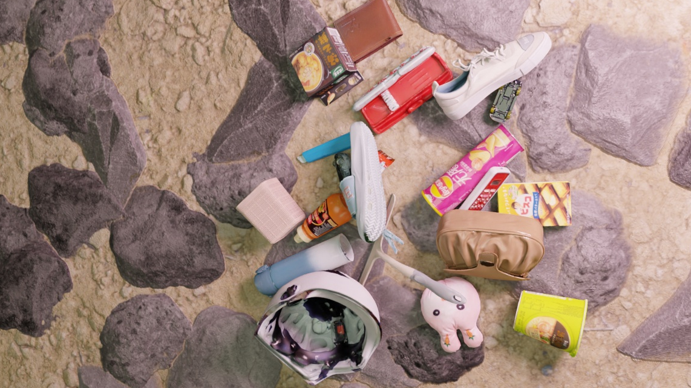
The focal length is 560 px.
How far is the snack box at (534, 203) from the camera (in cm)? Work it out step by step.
Edges: (498, 206), (571, 203)
Actual span ≈ 14.5 cm
Apparent span = √((571 − 498)² + (206 − 203)²) = 73 px
Distance from the camera = focal length × actual span ÷ apparent span = 560 × 14.5 ÷ 73 = 111.2 cm
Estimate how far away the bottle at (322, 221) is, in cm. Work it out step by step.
Edges: (293, 237), (347, 208)
Actual span ≈ 13.1 cm
Apparent span = √((347 − 293)² + (237 − 208)²) = 61 px
Distance from the camera = focal length × actual span ÷ apparent span = 560 × 13.1 ÷ 61 = 120.3 cm
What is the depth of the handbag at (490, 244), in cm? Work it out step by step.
Edges: (436, 237), (544, 252)
Actual span ≈ 21.2 cm
Apparent span = √((544 − 436)² + (252 − 237)²) = 109 px
Distance from the camera = focal length × actual span ÷ apparent span = 560 × 21.2 ÷ 109 = 108.9 cm
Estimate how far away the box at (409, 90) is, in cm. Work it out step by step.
Edges: (366, 121), (442, 59)
Actual span ≈ 19.8 cm
Apparent span = √((442 − 366)² + (121 − 59)²) = 98 px
Distance from the camera = focal length × actual span ÷ apparent span = 560 × 19.8 ÷ 98 = 113.1 cm
